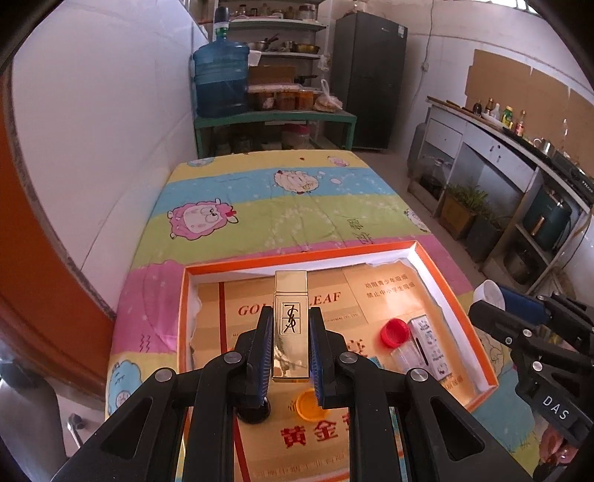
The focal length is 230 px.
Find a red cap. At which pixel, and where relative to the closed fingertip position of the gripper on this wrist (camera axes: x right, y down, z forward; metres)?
(394, 329), offset (0.108, 0.045, 0.086)

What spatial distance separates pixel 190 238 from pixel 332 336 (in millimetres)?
283

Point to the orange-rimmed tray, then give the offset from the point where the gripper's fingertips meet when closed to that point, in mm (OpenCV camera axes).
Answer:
[297,260], offset (6, -28, 131)

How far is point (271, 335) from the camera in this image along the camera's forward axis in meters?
0.10

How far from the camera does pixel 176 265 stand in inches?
10.84

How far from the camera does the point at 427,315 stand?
0.24 m

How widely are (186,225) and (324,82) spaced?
3.516 feet

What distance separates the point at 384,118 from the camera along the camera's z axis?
188.3 centimetres

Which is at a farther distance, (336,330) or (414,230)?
(414,230)

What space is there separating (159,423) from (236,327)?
0.18m

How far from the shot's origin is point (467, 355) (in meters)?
0.19

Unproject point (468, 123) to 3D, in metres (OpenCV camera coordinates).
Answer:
(0.979, -0.728, 0.832)

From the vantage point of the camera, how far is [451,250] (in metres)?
1.12

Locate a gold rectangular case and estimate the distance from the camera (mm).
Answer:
(290,293), 118 mm

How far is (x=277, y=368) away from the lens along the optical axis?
99mm

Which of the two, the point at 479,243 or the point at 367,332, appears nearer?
the point at 367,332

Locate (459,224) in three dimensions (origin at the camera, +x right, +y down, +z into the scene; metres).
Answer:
(1.012, -0.179, 1.114)

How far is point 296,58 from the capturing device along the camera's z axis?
1594 millimetres

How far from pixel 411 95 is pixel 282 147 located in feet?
4.80

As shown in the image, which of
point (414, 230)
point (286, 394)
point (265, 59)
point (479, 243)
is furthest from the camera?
point (265, 59)
